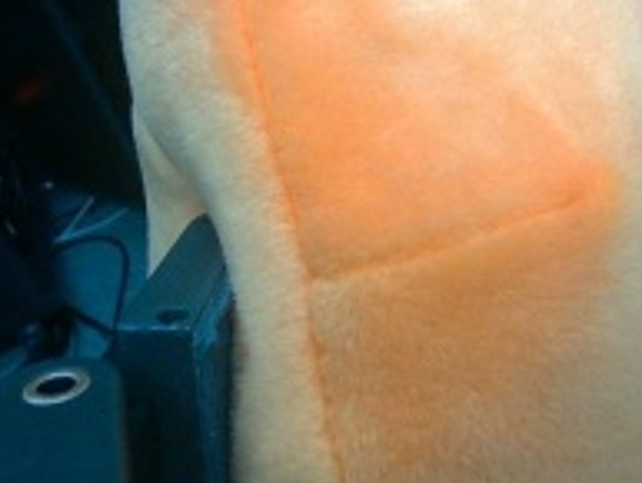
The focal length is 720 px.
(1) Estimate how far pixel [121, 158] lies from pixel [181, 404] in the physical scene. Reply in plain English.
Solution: Going straight from pixel [181, 404] to pixel [121, 158] covers 1.562 m.
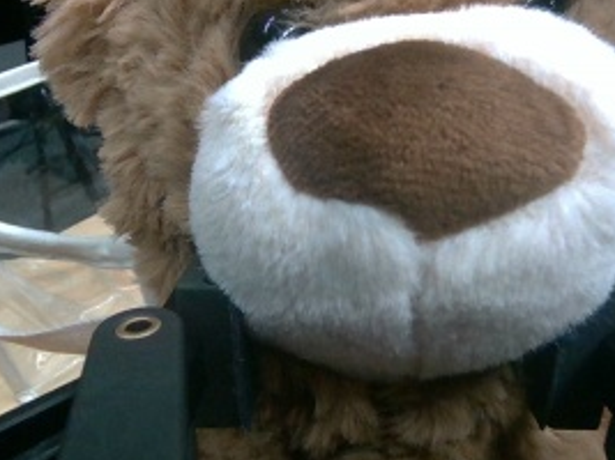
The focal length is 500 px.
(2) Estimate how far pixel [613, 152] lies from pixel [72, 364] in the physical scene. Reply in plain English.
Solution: Going straight from pixel [72, 364] to pixel [613, 152] covers 0.394 m.
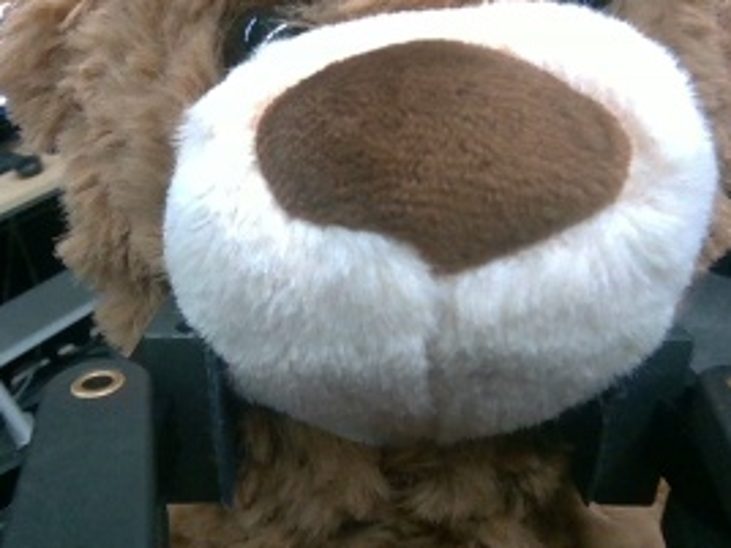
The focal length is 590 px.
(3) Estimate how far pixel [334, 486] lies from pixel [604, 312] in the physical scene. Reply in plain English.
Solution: Going straight from pixel [604, 312] to pixel [334, 486] covers 0.045 m.
